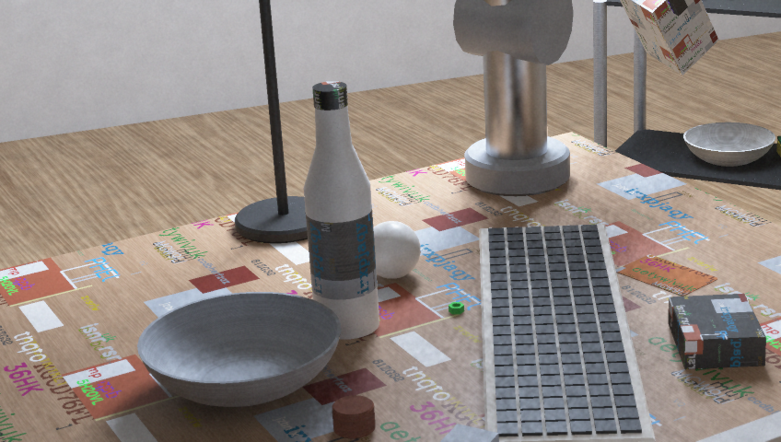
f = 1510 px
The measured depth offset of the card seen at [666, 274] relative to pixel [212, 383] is 0.25 meters.
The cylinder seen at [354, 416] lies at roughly 1.20 meters from the camera.
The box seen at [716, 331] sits 1.28 meters from the camera.
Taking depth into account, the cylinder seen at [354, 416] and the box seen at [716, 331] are 0.32 meters apart.
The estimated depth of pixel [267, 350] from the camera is 1.35 meters.
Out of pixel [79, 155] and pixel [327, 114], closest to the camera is pixel [327, 114].
